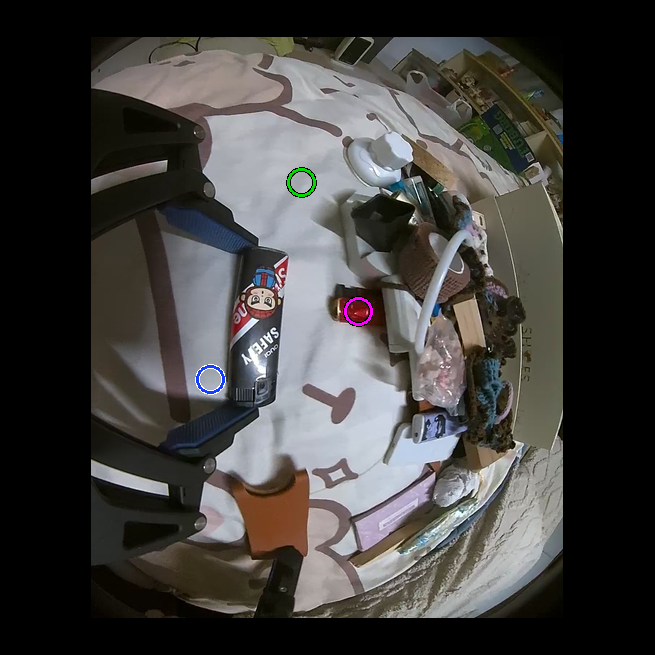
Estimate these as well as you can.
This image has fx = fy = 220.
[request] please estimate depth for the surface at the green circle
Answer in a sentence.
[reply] The surface at the green circle sits 12.2 centimetres from the camera.
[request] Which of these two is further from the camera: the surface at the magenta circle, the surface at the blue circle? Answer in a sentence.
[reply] Measured from the camera, the farther of the surface at the magenta circle and the surface at the blue circle is the surface at the magenta circle.
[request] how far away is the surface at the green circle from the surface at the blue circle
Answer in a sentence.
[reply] Measured in 3D, the distance from the surface at the blue circle to the surface at the green circle is 12.9 centimetres.
